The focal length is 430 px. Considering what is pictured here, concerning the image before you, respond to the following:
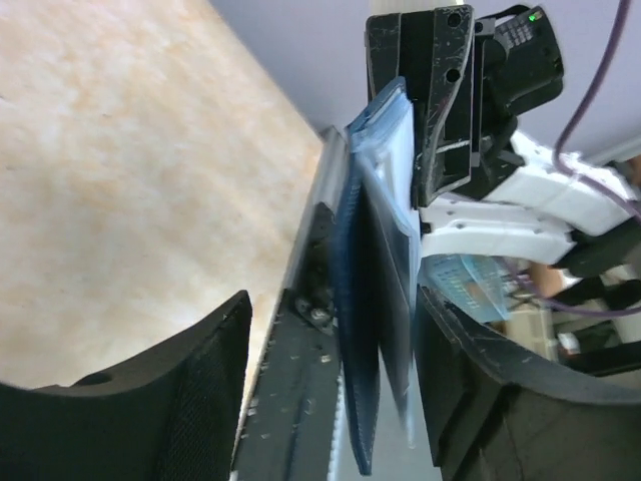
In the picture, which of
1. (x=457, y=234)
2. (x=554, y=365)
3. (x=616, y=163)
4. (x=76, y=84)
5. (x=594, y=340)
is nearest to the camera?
(x=554, y=365)

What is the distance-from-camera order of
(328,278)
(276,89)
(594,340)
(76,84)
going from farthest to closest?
(594,340) → (276,89) → (328,278) → (76,84)

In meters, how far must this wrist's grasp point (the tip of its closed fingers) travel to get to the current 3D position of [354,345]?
0.030

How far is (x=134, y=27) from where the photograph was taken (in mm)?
471

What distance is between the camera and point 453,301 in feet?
2.939

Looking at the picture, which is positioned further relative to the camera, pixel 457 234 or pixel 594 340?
pixel 594 340

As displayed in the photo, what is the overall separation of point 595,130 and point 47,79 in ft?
2.525

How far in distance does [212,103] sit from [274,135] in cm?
11.1

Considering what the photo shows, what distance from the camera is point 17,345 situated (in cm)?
27.5

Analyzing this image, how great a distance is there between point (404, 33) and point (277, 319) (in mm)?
316

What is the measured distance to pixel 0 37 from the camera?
34.4cm

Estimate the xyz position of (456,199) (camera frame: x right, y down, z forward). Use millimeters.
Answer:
(158, -47, 498)

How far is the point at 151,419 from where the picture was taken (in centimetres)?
6.2

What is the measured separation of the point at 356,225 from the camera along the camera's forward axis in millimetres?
122

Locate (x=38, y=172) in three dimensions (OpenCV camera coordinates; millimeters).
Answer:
(-209, -50, 327)

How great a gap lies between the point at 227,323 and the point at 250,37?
2.250 feet

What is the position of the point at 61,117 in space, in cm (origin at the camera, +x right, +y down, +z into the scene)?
(-21.1, -10.0, 35.9)

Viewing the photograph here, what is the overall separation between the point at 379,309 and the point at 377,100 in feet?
0.332

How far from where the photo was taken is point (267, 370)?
43.2 centimetres

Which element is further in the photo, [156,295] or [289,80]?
[289,80]

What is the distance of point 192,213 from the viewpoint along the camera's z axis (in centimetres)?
43.5

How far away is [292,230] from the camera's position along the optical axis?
56.4 centimetres

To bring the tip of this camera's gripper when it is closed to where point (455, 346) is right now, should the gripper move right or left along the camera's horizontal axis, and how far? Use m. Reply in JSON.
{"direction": "right", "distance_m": 0.024}

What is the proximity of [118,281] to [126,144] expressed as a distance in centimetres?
13.4

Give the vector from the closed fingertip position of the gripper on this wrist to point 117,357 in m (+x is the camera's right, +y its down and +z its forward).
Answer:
(-0.154, 0.066, 0.172)

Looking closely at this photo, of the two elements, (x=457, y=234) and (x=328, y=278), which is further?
(x=328, y=278)

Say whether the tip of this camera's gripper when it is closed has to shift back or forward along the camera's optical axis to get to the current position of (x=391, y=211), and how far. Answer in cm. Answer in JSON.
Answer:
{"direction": "back", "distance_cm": 2.3}
